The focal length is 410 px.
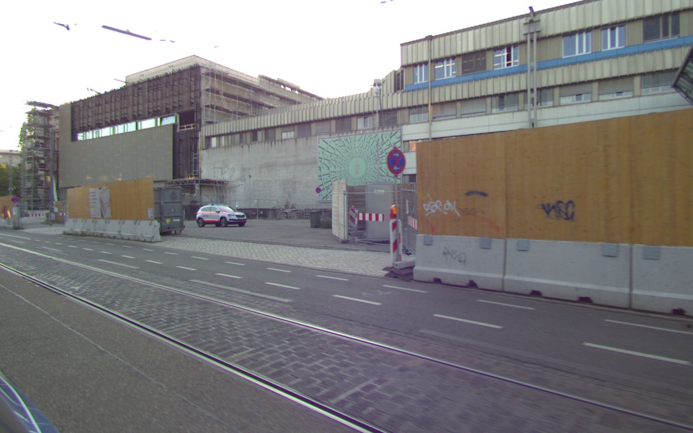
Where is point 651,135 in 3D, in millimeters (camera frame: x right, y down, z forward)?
(4708, -1224, 6275)

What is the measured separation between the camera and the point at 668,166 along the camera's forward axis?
20.2ft

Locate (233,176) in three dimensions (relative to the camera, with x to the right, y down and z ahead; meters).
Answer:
(-13.40, -4.67, 48.97)

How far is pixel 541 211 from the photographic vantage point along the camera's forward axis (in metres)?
7.42

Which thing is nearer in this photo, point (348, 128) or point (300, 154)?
point (348, 128)

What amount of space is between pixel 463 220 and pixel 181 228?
63.9 feet

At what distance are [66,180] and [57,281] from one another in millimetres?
74412

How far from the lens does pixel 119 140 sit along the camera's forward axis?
202 feet

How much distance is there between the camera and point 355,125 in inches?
1581

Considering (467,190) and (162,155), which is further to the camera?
(162,155)

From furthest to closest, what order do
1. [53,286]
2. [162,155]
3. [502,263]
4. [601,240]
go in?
[162,155]
[53,286]
[502,263]
[601,240]

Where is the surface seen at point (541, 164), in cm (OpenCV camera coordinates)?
(352, -91, 736)

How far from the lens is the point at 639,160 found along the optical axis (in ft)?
21.0

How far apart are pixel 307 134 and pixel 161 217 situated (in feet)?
74.8

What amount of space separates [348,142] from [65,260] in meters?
29.8

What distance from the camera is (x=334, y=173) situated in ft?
135

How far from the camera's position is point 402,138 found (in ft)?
122

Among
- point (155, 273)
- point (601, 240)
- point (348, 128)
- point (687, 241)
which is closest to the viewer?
point (687, 241)

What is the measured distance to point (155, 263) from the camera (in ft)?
40.8

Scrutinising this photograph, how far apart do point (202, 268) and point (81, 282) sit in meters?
2.90

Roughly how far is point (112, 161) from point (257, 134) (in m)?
29.6

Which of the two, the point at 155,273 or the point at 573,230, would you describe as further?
the point at 155,273

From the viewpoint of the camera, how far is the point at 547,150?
23.9 ft
